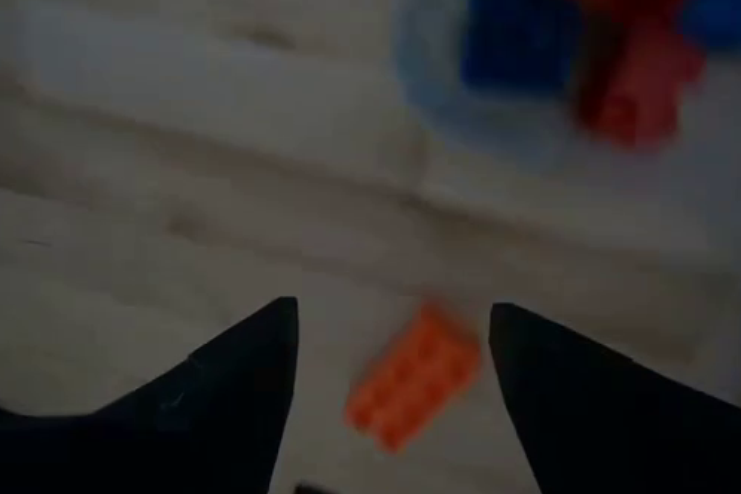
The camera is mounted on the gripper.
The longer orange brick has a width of 1.3 inches.
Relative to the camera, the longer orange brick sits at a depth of 8.1 inches.
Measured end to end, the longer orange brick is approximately 2.6 inches.
